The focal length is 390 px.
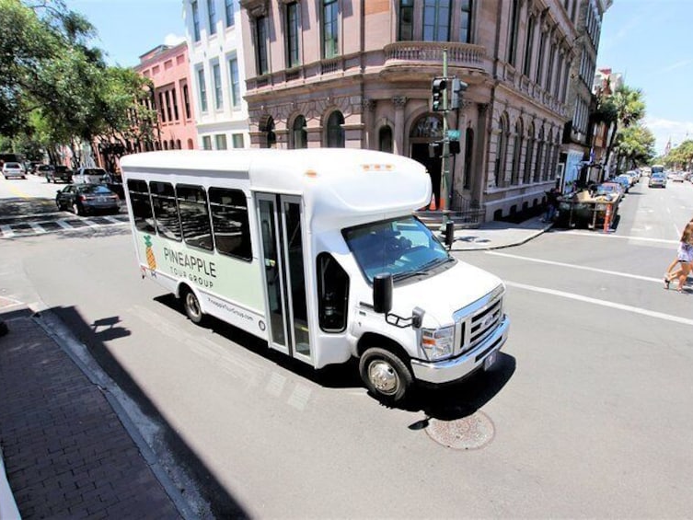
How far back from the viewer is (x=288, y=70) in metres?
20.1

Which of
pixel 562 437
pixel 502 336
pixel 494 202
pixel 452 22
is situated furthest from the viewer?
pixel 494 202

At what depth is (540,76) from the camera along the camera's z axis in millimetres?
24271

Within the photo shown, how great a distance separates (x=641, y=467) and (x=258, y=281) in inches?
195

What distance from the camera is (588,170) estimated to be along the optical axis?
4788cm

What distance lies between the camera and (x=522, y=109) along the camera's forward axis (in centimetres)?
2164

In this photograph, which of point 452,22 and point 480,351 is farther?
point 452,22

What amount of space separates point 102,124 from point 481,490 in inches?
1183

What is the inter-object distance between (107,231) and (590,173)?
176 feet

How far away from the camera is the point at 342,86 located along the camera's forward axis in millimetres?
17687

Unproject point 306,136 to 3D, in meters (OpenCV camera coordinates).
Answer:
(-2.16, -6.53, 20.48)

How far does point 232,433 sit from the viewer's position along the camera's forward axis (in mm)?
4451

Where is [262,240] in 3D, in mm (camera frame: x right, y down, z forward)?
(-1181, -271, 5433)

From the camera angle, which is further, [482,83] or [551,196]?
[551,196]

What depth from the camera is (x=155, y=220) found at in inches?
303

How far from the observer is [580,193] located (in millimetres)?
19534

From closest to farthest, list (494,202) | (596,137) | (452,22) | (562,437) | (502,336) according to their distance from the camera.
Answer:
(562,437)
(502,336)
(452,22)
(494,202)
(596,137)

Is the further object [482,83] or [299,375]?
[482,83]

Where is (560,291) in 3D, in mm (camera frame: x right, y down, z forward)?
(5150, 753, 9319)

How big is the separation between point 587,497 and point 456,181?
15.4 meters

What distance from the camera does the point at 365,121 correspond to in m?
17.3

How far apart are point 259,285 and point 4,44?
17.7 meters

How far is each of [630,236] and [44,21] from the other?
27.0 meters
